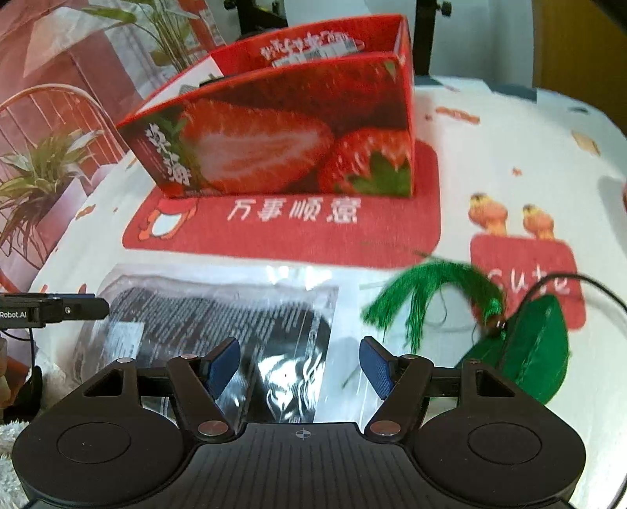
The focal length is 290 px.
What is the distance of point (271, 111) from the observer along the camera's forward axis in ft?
0.67

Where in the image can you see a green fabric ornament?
[533,352]

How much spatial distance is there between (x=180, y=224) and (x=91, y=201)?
34.3cm

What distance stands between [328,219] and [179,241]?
165 mm

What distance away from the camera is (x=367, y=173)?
231 mm

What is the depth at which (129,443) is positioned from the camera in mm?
45

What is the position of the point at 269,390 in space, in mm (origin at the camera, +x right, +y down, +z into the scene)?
(-20, 78, 182)

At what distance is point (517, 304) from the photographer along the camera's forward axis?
0.16 meters

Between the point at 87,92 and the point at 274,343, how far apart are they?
665 mm

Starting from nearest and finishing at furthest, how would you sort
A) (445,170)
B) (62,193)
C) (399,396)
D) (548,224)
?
(399,396)
(548,224)
(445,170)
(62,193)

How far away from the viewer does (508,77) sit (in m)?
0.60

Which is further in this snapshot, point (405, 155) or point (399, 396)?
point (405, 155)

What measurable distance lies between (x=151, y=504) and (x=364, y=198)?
10.25 inches

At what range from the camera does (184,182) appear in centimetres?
31.8

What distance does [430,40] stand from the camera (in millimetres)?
607

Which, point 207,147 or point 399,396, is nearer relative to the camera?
point 399,396

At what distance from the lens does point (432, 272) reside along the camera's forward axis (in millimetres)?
192

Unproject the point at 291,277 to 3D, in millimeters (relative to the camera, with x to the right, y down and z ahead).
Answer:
(-6, 3, 230)

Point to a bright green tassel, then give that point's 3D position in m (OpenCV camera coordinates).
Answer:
[427, 294], at (0.087, 0.014, 0.186)
